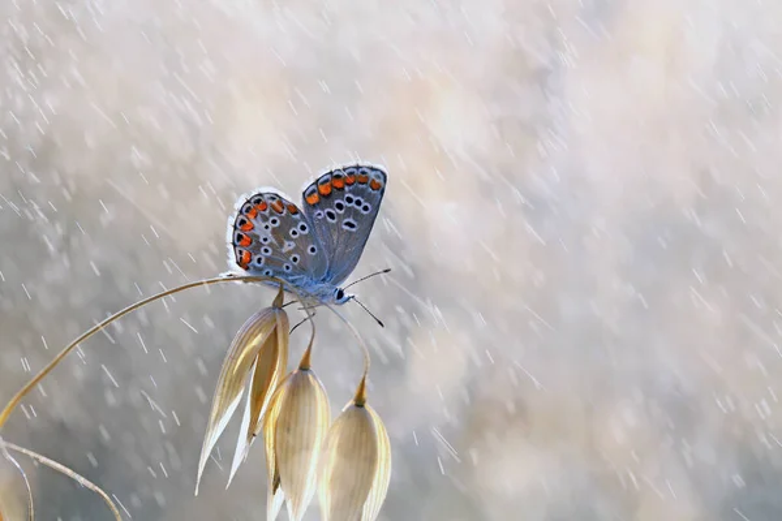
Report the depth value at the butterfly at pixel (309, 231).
14.3 cm.
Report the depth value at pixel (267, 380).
13.8 cm.
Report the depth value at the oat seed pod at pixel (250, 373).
13.8 cm.
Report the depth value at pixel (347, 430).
13.5 cm.
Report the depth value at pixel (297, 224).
14.3 cm.
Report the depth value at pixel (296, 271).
14.4 cm.
